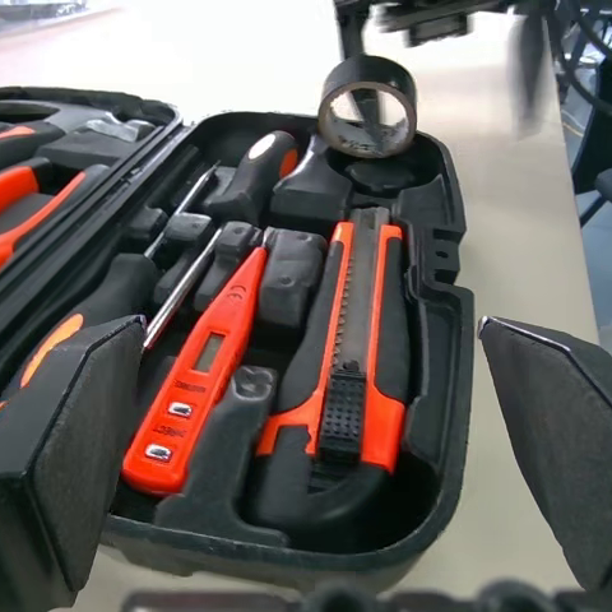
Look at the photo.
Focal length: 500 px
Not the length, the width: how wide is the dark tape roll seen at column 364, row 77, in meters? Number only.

0.045

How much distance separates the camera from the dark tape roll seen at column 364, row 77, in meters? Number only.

0.229

